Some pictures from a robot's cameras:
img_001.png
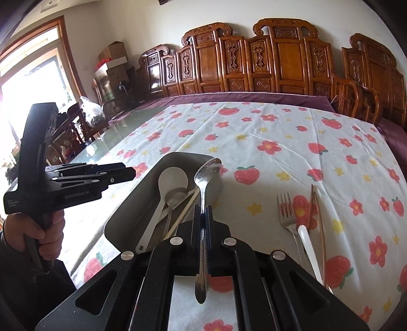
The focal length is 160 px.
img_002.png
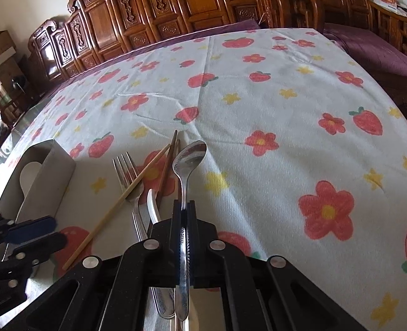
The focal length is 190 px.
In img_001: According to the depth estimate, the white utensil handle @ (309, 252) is 15.2 centimetres from the camera.
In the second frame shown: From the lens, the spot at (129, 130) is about 26.9 centimetres away.
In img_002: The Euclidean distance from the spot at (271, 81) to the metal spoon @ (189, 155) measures 19.5 centimetres.
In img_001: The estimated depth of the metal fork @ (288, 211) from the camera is 21.2 centimetres.
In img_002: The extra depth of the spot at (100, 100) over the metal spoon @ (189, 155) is 22.9 centimetres.
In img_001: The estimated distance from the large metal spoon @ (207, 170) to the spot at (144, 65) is 199.2 centimetres.
